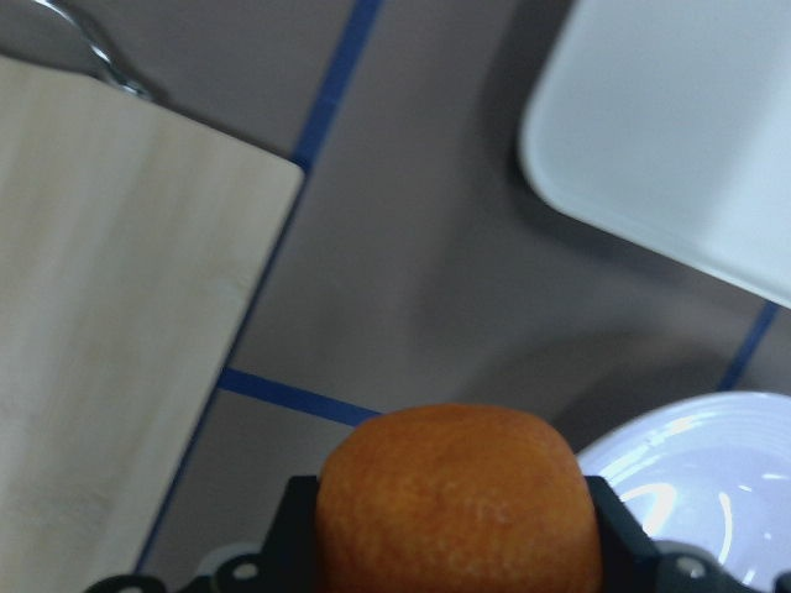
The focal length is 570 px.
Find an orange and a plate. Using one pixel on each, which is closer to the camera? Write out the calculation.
Orange: at (446, 497), depth ~ 12.0 cm
Plate: at (698, 466), depth ~ 28.4 cm
Depths: 12.0 < 28.4
Answer: orange
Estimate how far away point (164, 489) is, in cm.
24.9
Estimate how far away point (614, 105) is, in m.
0.24
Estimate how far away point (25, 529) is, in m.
0.23
